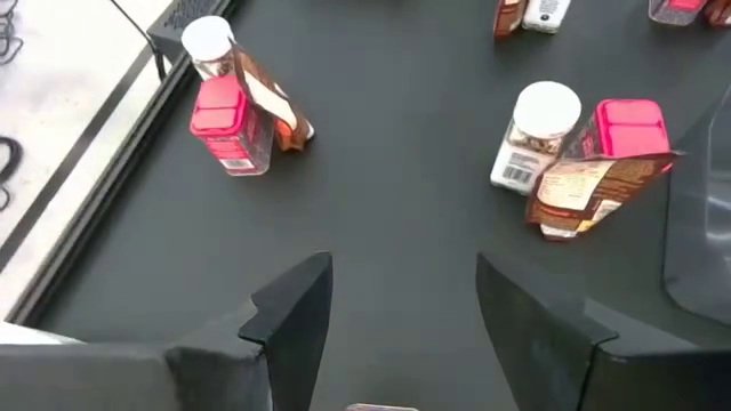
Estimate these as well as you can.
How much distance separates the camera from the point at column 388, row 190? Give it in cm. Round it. That's 38 cm.
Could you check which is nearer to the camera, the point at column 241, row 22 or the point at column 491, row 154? That's the point at column 491, row 154.
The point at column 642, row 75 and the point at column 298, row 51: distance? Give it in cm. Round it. About 40 cm.
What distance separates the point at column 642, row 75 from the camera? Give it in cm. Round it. It's roughly 40 cm from the lens.
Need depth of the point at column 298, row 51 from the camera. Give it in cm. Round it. 47 cm from the camera.
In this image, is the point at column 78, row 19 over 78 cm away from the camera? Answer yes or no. yes
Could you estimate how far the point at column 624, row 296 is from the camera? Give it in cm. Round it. About 31 cm from the camera.
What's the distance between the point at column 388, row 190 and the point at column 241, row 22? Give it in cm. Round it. 33 cm or so.
